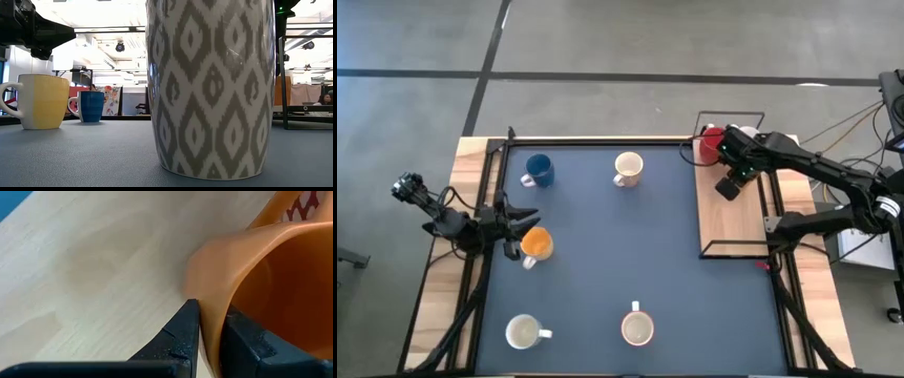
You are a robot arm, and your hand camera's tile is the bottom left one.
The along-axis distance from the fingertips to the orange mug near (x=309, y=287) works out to 34 millimetres.
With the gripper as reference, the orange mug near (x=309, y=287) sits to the right.
